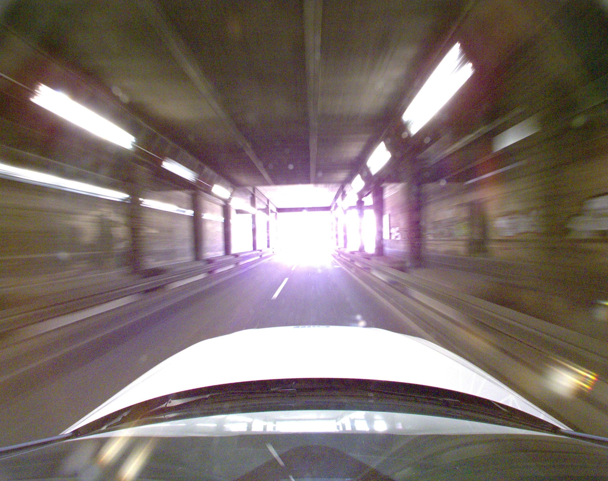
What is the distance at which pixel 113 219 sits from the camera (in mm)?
12594

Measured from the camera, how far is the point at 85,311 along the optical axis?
4.42 metres

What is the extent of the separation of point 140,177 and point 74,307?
12.1 ft

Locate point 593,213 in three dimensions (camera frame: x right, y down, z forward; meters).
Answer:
(9.03, -0.81, 7.22)

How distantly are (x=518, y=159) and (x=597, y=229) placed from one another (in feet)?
25.3

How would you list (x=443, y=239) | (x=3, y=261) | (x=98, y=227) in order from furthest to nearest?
(x=443, y=239) → (x=98, y=227) → (x=3, y=261)

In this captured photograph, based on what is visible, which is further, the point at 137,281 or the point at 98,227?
the point at 98,227

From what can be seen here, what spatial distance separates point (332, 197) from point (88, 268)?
68.0 feet

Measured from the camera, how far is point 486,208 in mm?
11432

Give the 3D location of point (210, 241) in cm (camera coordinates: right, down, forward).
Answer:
(-1051, 22, 2453)

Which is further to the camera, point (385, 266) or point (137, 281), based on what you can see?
point (385, 266)

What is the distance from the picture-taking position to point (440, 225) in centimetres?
1578

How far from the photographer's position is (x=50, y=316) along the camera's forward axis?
3.74m

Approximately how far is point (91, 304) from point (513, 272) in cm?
1177

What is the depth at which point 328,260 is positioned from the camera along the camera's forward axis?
17.5m

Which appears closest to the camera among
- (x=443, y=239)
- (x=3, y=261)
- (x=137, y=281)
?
(x=137, y=281)

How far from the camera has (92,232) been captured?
37.2 feet

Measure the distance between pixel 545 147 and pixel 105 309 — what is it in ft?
25.4

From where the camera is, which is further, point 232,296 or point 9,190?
point 9,190

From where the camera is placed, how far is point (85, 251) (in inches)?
431

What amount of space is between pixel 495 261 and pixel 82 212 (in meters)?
19.5

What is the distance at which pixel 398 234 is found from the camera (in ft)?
76.7

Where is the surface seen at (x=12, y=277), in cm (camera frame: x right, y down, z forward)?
(-1065, 138, 820)
